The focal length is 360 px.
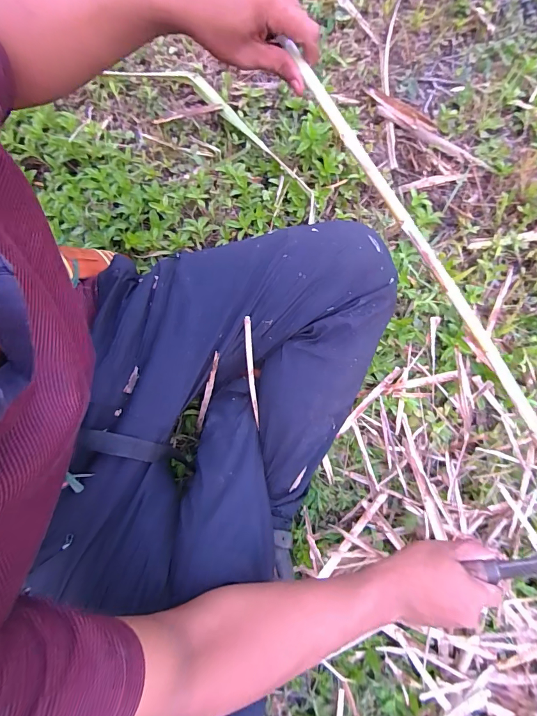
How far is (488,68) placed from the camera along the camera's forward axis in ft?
2.11

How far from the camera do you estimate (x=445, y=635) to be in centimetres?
47.9

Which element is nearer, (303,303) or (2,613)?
(2,613)

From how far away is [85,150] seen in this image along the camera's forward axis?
62.1 centimetres

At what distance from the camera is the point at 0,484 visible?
214mm

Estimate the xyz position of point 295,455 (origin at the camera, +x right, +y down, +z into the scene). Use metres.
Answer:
(0.034, 0.126, 0.462)

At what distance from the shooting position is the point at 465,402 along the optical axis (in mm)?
558

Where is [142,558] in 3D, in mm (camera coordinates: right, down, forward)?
(-141, 223, 400)

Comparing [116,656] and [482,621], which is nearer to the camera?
[116,656]

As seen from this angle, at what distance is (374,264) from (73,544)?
45.3cm

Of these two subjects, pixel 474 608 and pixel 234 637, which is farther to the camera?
pixel 474 608

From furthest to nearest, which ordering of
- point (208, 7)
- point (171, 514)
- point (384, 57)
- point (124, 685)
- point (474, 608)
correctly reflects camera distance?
point (384, 57)
point (171, 514)
point (474, 608)
point (208, 7)
point (124, 685)

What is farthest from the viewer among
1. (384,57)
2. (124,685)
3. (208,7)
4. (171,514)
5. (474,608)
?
(384,57)

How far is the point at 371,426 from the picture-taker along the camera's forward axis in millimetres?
571

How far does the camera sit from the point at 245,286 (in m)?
0.43

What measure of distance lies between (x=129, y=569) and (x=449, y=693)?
44.4cm

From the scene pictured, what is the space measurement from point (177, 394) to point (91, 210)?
388mm

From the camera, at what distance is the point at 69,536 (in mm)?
394

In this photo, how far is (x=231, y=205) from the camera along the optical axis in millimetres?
592

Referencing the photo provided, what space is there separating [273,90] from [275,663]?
0.84 m

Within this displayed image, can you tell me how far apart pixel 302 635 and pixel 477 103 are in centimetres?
84.0

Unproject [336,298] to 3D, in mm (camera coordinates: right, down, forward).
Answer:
(78, -67, 408)

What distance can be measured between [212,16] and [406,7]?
58.3 centimetres
